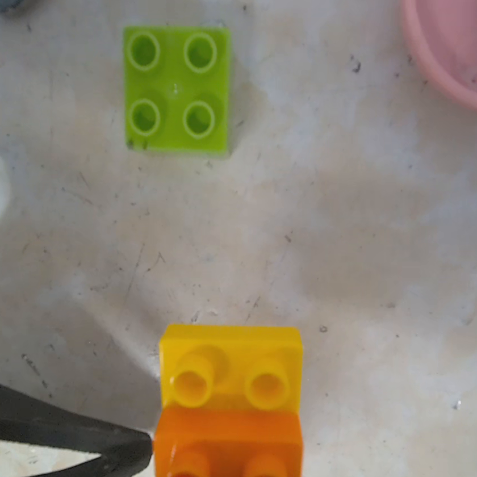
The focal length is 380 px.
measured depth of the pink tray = 113 mm.
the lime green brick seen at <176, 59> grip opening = 31 mm.
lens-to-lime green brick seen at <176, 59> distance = 111 mm.
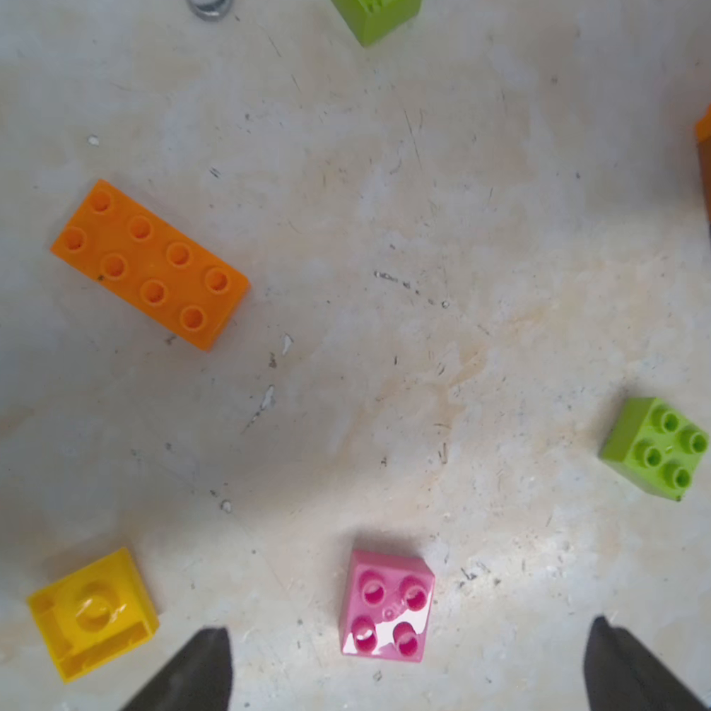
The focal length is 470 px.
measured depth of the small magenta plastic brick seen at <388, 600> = 176 mm.
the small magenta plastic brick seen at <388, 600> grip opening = 32 mm.
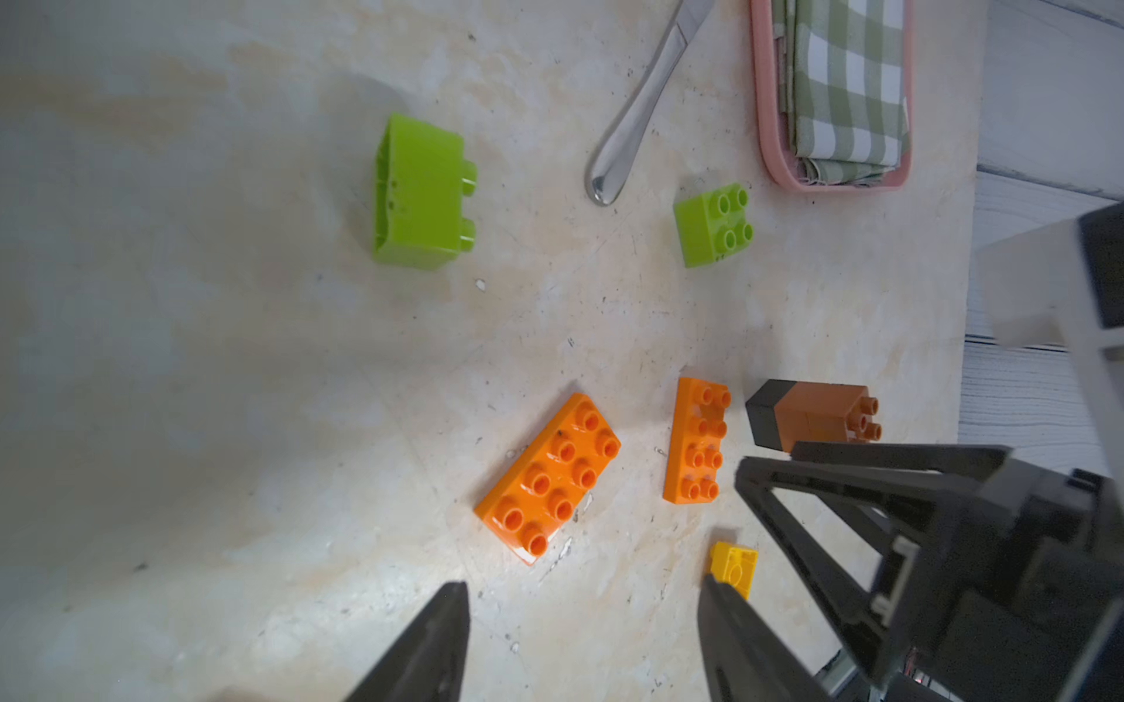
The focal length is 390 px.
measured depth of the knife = 176 mm.
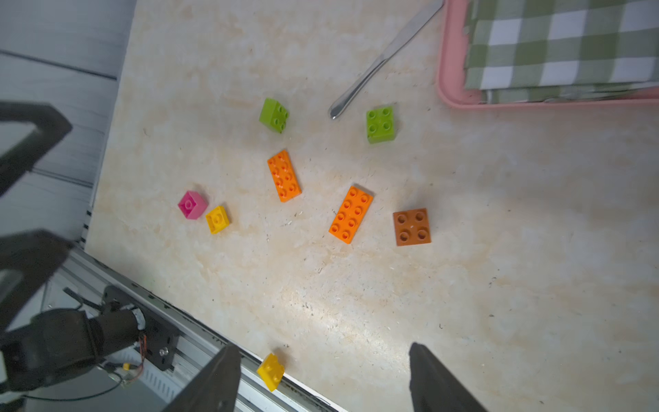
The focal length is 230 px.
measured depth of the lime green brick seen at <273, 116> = 315 mm.
